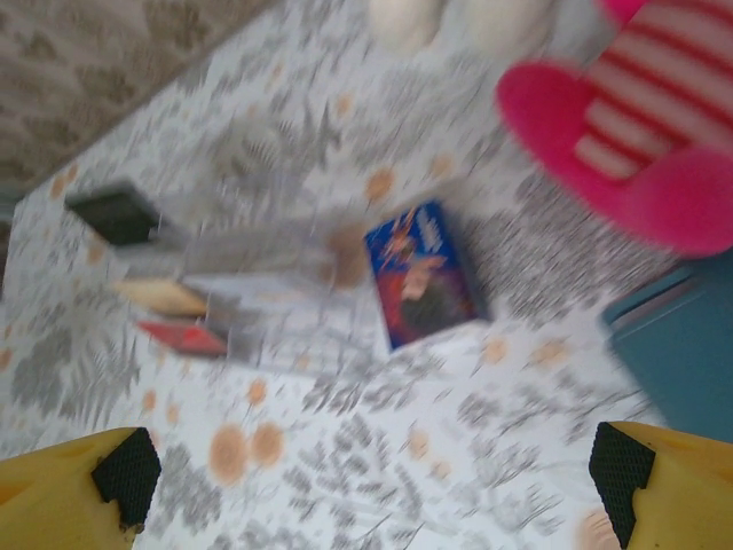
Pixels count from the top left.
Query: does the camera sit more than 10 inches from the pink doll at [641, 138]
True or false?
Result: false
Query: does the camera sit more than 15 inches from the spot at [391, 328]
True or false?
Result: false
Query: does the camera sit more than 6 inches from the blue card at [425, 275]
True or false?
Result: true
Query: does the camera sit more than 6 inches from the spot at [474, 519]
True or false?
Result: true
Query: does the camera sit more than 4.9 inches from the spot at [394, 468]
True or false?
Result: true
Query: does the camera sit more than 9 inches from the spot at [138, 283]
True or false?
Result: true
